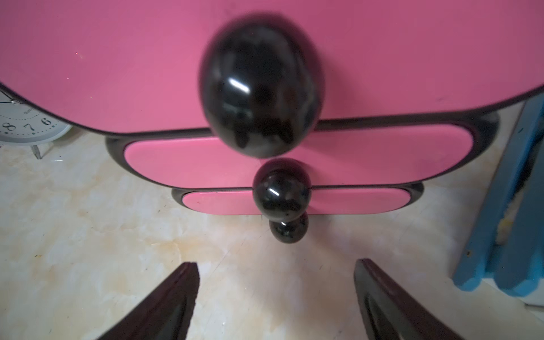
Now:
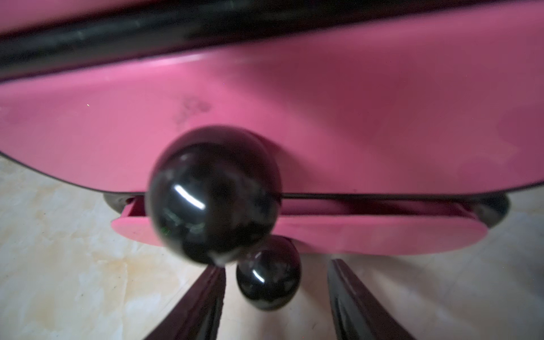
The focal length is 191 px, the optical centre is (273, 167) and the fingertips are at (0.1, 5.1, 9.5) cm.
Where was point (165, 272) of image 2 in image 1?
[210, 247]
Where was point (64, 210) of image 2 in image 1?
[106, 208]
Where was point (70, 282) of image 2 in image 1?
[132, 261]
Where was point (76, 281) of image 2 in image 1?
[137, 260]
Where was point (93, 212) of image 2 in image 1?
[134, 207]
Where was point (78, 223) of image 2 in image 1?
[123, 218]
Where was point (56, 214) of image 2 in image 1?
[99, 211]
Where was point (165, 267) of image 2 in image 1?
[209, 243]
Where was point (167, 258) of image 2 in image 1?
[210, 237]
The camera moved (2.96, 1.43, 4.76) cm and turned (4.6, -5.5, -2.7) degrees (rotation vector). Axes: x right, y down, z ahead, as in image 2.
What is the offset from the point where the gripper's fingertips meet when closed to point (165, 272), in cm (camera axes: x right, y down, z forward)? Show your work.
In image 1: (210, 247)
Lens distortion: small
Corrected for the turn = (210, 247) rotated by (-4.6, 5.5, 2.7) degrees = (224, 260)
Shift in x = 224 - 165 = 59 px
Pixels from centre = 224 - 273 = -49 px
Depth = (focal length × move right - pixels from centre × move ahead) / shift = (191 × 2.96 - (-49) × 4.76) / 59 = (565.36 - (-233.24)) / 59 = 798.6 / 59 = 13.5 cm
Right of the camera ≈ -7.7 cm
Down from the camera ≈ 7.0 cm
Offset = (right, down, depth) - fingertips = (-7.7, 7.0, 13.5) - (0.1, 5.1, 9.5) = (-7.8, 1.9, 4.0) cm
Between the fingers? no
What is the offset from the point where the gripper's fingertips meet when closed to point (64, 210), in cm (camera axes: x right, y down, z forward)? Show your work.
In image 1: (106, 208)
Lens distortion: small
Corrected for the turn = (106, 208) rotated by (-4.6, 5.5, 2.7) degrees = (131, 214)
Shift in x = 131 - 64 = 67 px
Pixels from centre = 131 - 273 = -142 px
Depth = (focal length × move right - pixels from centre × move ahead) / shift = (191 × 2.96 - (-142) × 4.76) / 67 = (565.36 - (-675.92)) / 67 = 1241.28 / 67 = 18.5 cm
Right of the camera ≈ -20.4 cm
Down from the camera ≈ 4.0 cm
Offset = (right, down, depth) - fingertips = (-20.4, 4.0, 18.5) - (0.1, 5.1, 9.5) = (-20.5, -1.1, 9.0) cm
Between the fingers? no
